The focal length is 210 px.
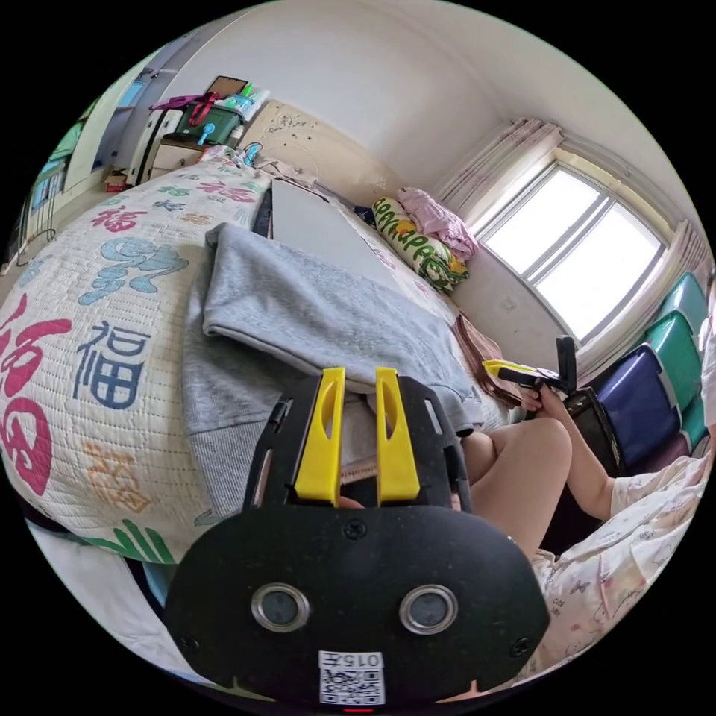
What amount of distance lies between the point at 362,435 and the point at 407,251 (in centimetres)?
163.4

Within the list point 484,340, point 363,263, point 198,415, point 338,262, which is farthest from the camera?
point 484,340

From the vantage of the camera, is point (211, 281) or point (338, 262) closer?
point (211, 281)

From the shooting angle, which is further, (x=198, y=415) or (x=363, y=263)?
(x=363, y=263)

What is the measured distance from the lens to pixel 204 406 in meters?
0.169

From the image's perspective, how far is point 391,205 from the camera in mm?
1712

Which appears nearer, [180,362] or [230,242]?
[180,362]

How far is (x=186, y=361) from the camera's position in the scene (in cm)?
18.0

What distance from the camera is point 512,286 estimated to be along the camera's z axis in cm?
143.3

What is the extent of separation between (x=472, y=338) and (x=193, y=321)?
103.7cm

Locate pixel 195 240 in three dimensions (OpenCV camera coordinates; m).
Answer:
(-0.325, -0.244, 0.287)

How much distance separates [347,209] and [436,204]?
84.3cm

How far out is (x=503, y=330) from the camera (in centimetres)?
149.5

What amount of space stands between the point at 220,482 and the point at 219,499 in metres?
0.015

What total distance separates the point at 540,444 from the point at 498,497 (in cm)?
13.7

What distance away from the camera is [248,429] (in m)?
0.186

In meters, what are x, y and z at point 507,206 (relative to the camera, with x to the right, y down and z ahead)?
(1.603, -1.741, 1.557)

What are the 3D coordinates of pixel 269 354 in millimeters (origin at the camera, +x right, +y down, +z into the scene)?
(-114, -14, 246)

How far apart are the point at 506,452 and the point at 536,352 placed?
1363 millimetres

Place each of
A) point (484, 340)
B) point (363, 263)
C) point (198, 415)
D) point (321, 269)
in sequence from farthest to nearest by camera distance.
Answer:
1. point (484, 340)
2. point (363, 263)
3. point (321, 269)
4. point (198, 415)

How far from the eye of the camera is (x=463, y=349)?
0.885 meters

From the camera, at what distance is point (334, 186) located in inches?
68.99

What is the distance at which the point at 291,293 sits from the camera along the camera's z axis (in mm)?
299
